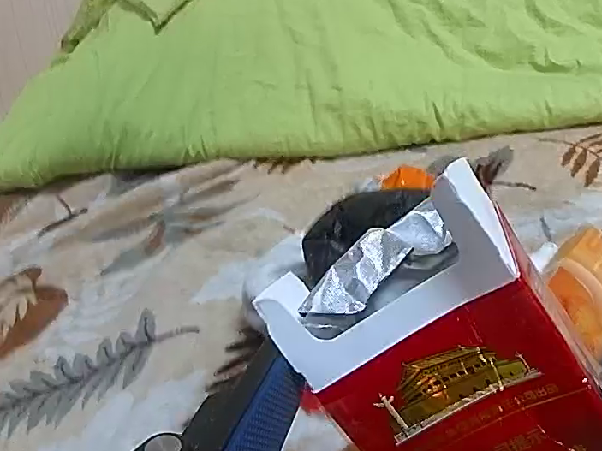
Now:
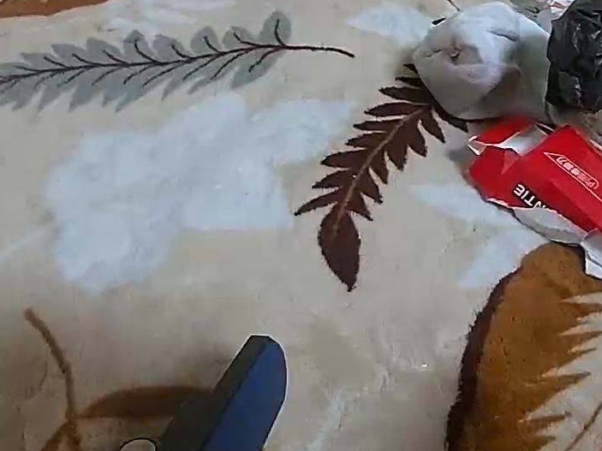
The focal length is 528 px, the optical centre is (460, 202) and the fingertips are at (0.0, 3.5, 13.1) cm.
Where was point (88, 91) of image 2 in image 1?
[36, 415]
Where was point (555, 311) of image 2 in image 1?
out of view
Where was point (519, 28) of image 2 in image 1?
[293, 261]
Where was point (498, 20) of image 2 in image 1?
[278, 261]
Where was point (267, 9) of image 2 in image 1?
[139, 310]
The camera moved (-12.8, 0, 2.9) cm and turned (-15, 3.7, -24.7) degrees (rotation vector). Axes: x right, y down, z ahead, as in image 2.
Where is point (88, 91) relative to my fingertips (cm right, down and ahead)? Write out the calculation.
Match in image 1: (36, 415)
Lens distortion: too large to triangulate
Depth ≈ 19.1 cm
Right of the camera ≈ -16.8 cm
Down from the camera ≈ -5.0 cm
From the fingertips = (right, down, depth) - fingertips = (-16.8, -5.0, 19.1) - (0.0, 3.5, 13.1) = (-16.8, -8.5, 6.0) cm
Between the fingers? no
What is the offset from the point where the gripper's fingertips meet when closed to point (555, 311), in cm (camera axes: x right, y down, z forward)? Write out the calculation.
Match in image 1: out of view, so can't triangulate
Depth ≈ 19.1 cm
Right of the camera ≈ 3.5 cm
Down from the camera ≈ 4.1 cm
From the fingertips = (right, down, depth) - fingertips = (3.5, 4.1, 19.1) - (0.0, 3.5, 13.1) = (3.5, 0.6, 6.0) cm
Between the fingers? no
